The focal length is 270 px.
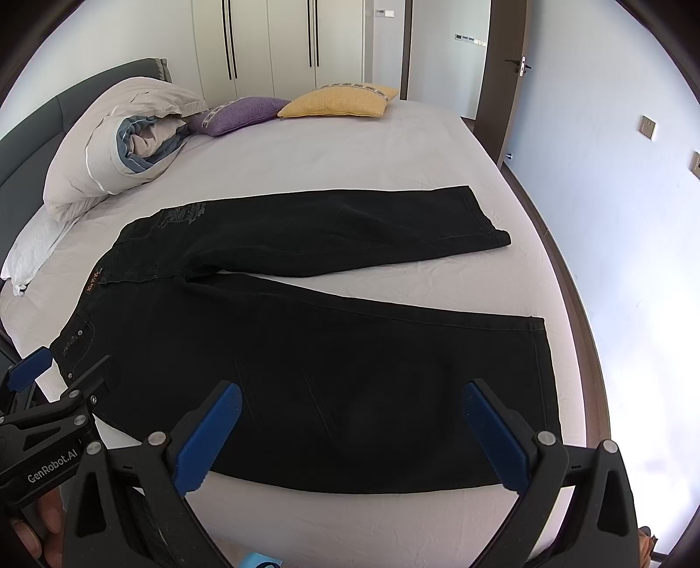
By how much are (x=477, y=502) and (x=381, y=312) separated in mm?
220

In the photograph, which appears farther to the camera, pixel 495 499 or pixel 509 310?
pixel 509 310

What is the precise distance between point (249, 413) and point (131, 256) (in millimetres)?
403

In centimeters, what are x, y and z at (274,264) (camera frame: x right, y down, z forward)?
(-10.4, -5.4, 34.2)

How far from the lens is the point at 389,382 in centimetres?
24.3

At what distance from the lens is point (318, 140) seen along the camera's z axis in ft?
2.177

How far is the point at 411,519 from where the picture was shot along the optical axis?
16.9 cm

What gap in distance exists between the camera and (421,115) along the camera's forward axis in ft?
2.839

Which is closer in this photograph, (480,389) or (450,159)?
(480,389)

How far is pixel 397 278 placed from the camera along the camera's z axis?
0.324 metres

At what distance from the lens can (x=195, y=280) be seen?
0.326m

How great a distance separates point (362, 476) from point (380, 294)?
19.7cm

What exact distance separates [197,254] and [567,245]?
1.761 meters

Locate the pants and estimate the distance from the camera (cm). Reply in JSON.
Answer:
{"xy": [333, 363], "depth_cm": 25.9}

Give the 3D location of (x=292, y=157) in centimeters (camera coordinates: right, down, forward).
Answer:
(-15.2, -37.1, 59.7)

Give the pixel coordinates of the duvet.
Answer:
[118,140]

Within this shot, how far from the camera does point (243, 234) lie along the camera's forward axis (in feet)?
1.266

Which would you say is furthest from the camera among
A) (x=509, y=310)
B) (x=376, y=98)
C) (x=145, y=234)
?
(x=376, y=98)

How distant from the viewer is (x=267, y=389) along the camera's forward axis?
24.5cm
